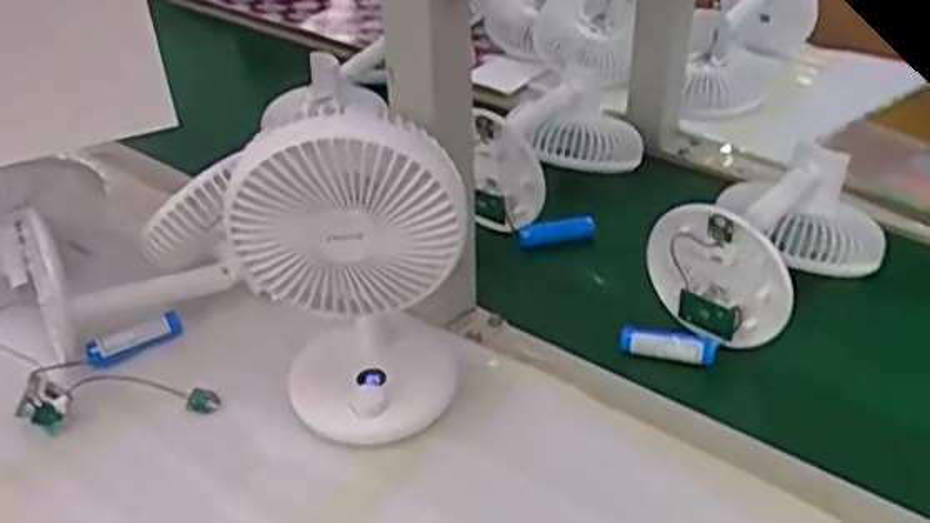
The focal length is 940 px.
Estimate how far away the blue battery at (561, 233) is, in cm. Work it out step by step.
Edge pixels: (518, 237), (595, 226)
Actual size ≈ 6.7 cm
Size in pixels = √((595 - 518)² + (237 - 226)²) = 78 px
Depth = focal length · actual size / size in pixels = 940 · 6.7 / 78 = 80.7 cm
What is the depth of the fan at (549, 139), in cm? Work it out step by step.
Edge pixels: (475, 221), (640, 134)
Actual size ≈ 16.3 cm
Size in pixels = √((640 - 475)² + (221 - 134)²) = 187 px
Depth = focal length · actual size / size in pixels = 940 · 16.3 / 187 = 81.9 cm
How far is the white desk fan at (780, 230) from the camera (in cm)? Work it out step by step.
Edge pixels: (668, 310), (863, 212)
Actual size ≈ 16.3 cm
Size in pixels = √((863 - 668)² + (310 - 212)²) = 218 px
Depth = focal length · actual size / size in pixels = 940 · 16.3 / 218 = 70.3 cm
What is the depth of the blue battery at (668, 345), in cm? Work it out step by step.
Edge pixels: (619, 336), (715, 353)
Actual size ≈ 7.1 cm
Size in pixels = √((715 - 619)² + (353 - 336)²) = 97 px
Depth = focal length · actual size / size in pixels = 940 · 7.1 / 97 = 68.8 cm
